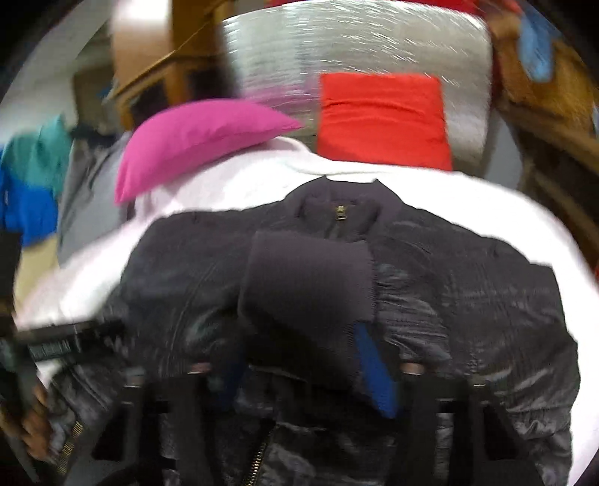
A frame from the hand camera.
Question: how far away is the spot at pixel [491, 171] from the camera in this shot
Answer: 63.5 centimetres

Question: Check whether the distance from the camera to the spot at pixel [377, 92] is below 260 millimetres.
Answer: No

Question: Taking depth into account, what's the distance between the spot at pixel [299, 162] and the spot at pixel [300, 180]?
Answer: 6.2 centimetres

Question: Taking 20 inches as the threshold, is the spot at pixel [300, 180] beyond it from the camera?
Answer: No

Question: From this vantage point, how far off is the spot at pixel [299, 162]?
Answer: 46.9 centimetres

